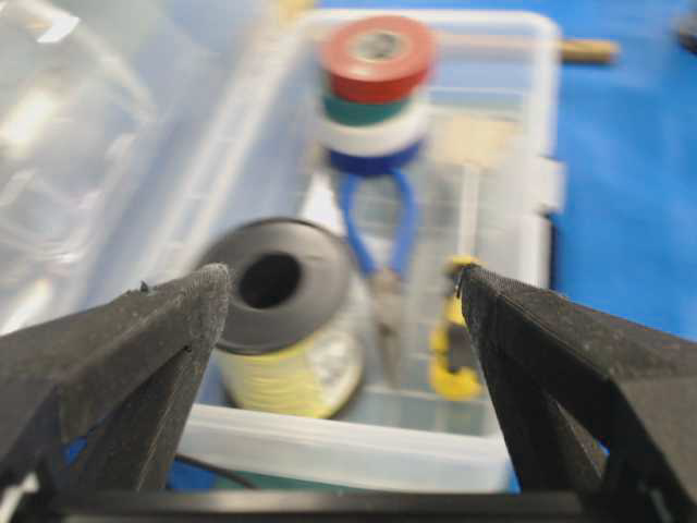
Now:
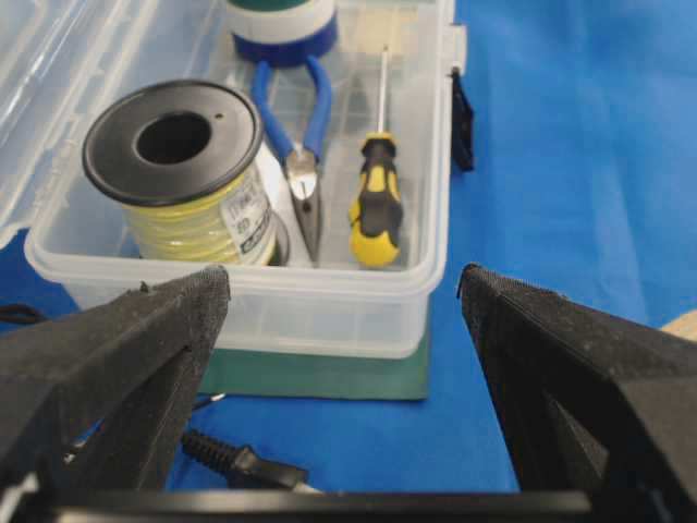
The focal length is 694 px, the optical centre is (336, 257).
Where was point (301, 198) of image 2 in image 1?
[382, 322]
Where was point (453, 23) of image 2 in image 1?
[548, 156]
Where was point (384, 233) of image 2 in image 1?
[469, 371]
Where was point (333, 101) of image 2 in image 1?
[420, 216]
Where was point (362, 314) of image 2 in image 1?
[443, 467]
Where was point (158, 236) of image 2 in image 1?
[247, 374]
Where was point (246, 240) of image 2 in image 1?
[331, 374]
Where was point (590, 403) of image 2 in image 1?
on the gripper
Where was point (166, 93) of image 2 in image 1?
[261, 230]
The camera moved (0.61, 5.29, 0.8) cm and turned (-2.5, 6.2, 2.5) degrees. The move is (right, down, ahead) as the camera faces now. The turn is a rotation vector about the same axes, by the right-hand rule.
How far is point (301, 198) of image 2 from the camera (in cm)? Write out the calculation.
In image 1: (382, 322)
Lens distortion: small
Corrected for the turn = (382, 322) rotated by (2.5, -6.2, -2.5) degrees = (309, 291)
Shift in y = 291 - 198 = 93 px
Pixels from centre = 291 - 257 = 34 px
Depth = (focal length · move down - pixels from centre · move ahead) / shift = (694 · 5.29 - 34 · 0.8) / 93 = (3671.26 - 27.2) / 93 = 3644.06 / 93 = 39.2 cm
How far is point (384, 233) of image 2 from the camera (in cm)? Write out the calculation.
In image 1: (469, 371)
Lens distortion: small
Corrected for the turn = (469, 371) rotated by (2.5, -6.2, -2.5) degrees = (396, 334)
Shift in y = 334 - 233 = 101 px
Pixels from centre = 334 - 257 = 77 px
Depth = (focal length · move down - pixels from centre · move ahead) / shift = (694 · 5.29 - 77 · 0.8) / 101 = (3671.26 - 61.6) / 101 = 3609.66 / 101 = 35.7 cm
